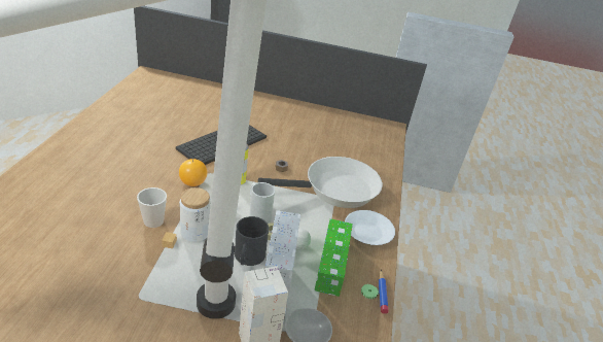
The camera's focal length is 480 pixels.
Question: Which of these two is further from the camera: the pan at (338, 181), pixel (409, 208)?
Answer: Between the pan at (338, 181) and pixel (409, 208), the one lying at greater depth is pixel (409, 208).

Question: Give an estimate of the distance between the box at (262, 312) and pixel (189, 178).
Answer: The direct distance between the box at (262, 312) and pixel (189, 178) works out to 0.6 m.

Question: Quick sanity check: the plate at (370, 227) more than 0.8 m out from the camera?
Answer: Yes

Question: What's the camera's distance to pixel (259, 180)?
Answer: The camera's distance to pixel (259, 180) comes out to 1.4 m.

Question: What's the range from the camera to the box at (262, 312)?
Answer: From where the picture was taken, the box at (262, 312) is about 0.9 m away.

Question: Can you tell how far pixel (277, 270) is from the camera?
Answer: Looking through the camera, pixel (277, 270) is about 1.0 m away.

Question: Estimate depth: pixel (358, 70).
Answer: The distance from the camera to pixel (358, 70) is 1.9 m.

Question: Range to the mug at (251, 246)?
Answer: Measured from the camera, the mug at (251, 246) is 1.2 m away.

